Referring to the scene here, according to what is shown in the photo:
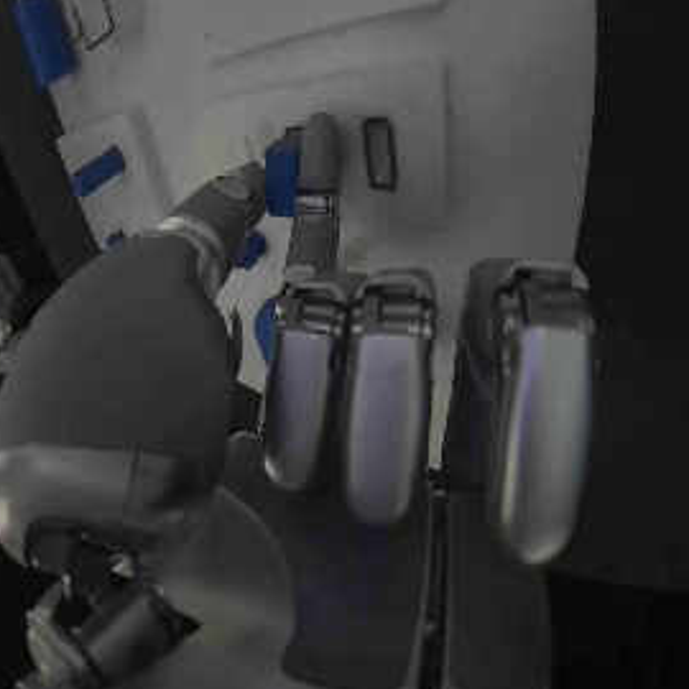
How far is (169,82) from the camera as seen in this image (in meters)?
0.148

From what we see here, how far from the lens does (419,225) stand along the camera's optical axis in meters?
0.136

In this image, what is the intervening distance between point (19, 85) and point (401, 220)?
436 mm

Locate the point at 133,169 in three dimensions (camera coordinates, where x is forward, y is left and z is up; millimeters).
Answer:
(185, 137, 89)

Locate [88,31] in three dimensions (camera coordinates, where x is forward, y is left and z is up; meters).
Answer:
(0.122, 0.141, 0.138)

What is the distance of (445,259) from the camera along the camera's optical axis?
0.491ft

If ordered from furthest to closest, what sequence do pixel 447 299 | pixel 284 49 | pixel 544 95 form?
pixel 447 299, pixel 284 49, pixel 544 95

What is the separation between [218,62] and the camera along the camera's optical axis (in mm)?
131

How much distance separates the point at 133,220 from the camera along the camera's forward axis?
21.9 centimetres

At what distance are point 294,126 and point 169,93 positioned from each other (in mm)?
88

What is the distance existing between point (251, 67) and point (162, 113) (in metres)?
0.077

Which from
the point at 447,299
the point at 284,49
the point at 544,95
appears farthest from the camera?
the point at 447,299

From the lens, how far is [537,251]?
5.11 inches

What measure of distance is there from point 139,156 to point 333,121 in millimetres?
140

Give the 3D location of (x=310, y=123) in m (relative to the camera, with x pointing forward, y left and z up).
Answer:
(0.117, 0.011, 0.065)

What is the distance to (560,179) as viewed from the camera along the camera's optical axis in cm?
11.1

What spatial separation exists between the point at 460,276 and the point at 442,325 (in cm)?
2.5

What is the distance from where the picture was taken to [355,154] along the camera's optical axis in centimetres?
12.8

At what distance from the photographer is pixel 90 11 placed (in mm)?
113

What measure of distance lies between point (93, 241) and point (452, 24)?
39.9cm

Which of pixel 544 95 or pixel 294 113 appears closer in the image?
pixel 544 95

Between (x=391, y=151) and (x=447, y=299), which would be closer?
(x=391, y=151)
